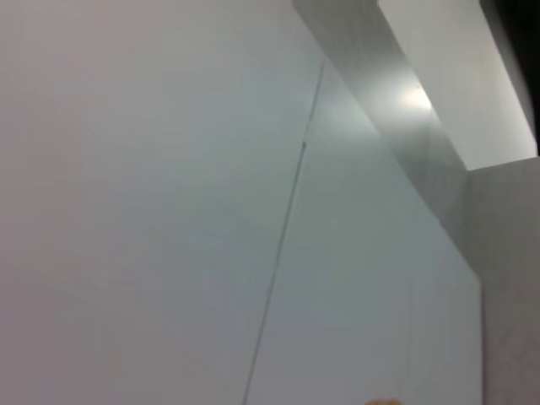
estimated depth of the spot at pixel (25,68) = 417 mm
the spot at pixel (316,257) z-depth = 760 mm
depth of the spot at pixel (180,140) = 556 mm
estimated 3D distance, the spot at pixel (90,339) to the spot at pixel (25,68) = 226 mm
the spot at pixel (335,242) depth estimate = 816 mm
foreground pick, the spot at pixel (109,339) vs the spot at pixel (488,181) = the spot at pixel (109,339)
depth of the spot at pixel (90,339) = 427 mm
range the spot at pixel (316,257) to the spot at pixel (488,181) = 1111 mm
